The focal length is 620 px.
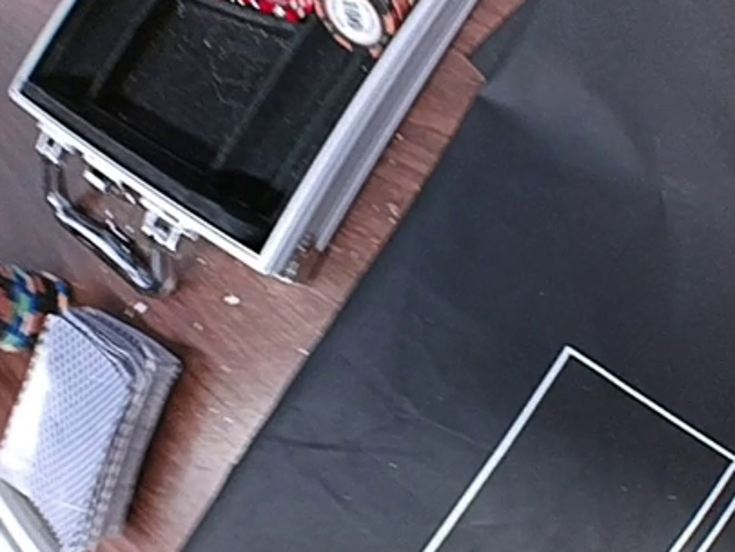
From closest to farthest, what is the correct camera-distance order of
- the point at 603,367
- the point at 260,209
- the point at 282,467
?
the point at 603,367 < the point at 282,467 < the point at 260,209

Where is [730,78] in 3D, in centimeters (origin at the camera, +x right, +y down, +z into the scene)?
(12.6, -7.1, 18.4)

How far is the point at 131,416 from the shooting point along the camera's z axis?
0.23 m

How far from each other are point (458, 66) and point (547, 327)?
11.0cm

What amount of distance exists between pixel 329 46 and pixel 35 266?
0.19 m

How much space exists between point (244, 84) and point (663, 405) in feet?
0.70

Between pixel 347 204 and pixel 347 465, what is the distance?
0.10 metres

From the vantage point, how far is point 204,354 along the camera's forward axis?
0.25 m

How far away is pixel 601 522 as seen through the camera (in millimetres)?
179

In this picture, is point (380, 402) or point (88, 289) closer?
point (380, 402)

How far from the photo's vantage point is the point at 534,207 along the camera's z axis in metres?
0.20

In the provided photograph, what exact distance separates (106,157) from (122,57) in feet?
0.23

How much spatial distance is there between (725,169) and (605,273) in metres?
0.06

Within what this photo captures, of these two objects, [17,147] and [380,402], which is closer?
[380,402]

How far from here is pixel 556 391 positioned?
0.19 metres

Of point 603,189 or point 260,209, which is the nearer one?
point 603,189

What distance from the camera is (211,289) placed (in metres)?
0.25

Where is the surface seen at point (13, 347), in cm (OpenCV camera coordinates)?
(-17.1, 3.3, 26.3)

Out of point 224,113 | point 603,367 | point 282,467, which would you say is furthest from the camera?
point 224,113

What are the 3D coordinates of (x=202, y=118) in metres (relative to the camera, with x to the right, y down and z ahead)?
(-0.076, -0.070, 0.267)

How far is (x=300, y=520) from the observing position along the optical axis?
0.21 meters

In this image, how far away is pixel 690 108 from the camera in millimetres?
188

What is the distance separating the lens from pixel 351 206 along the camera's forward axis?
0.780ft
